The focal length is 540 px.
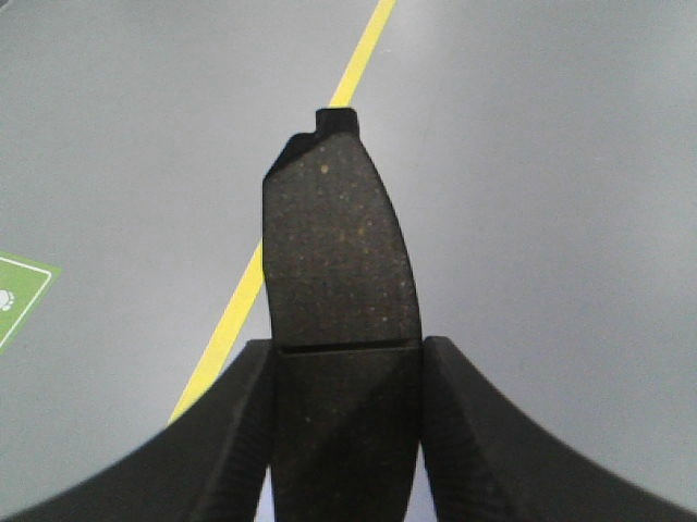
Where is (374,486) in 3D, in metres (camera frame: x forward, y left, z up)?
(0.118, -0.006, -0.053)

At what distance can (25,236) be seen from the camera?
1.470 m

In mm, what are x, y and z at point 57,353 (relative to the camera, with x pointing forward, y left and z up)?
(1261, 674, -258)

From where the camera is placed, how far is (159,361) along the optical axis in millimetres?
1232

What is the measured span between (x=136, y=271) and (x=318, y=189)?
138.0 centimetres

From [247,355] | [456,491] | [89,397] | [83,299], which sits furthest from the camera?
[83,299]

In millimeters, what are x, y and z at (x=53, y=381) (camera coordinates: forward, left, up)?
(1226, 662, -312)

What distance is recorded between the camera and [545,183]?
4.404ft

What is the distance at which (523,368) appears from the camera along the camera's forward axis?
108.7cm

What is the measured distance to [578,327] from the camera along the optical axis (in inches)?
44.39

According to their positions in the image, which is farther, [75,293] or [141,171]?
[141,171]

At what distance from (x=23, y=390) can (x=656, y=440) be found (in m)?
1.322

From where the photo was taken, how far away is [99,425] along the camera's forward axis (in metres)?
1.166

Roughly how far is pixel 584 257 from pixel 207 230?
940 mm

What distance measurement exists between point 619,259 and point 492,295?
297mm

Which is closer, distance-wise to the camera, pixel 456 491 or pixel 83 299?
pixel 456 491

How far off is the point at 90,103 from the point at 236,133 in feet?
1.695

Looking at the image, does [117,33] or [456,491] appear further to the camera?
[117,33]

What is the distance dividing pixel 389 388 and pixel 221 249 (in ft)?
4.373

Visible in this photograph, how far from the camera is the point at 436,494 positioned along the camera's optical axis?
4.03 inches

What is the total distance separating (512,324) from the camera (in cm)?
114.1

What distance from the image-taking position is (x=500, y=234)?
126.6cm

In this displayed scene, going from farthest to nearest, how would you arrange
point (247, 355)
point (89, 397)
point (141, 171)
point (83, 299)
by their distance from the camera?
point (141, 171), point (83, 299), point (89, 397), point (247, 355)
